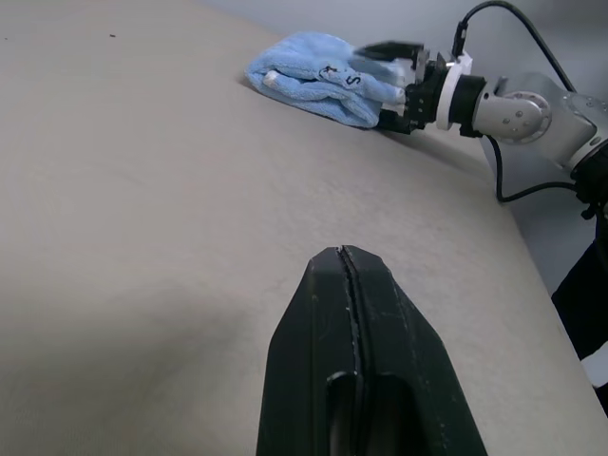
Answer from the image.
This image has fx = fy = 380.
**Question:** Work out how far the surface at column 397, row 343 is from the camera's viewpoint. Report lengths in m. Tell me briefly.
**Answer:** Looks like 0.063 meters.

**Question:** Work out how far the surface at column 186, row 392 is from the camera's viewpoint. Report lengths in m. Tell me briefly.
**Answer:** Looks like 0.134 meters.

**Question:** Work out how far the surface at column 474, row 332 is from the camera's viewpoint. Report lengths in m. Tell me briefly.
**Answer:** Looks like 0.211 meters.

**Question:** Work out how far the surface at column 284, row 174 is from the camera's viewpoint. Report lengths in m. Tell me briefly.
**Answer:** Looks like 0.282 meters.

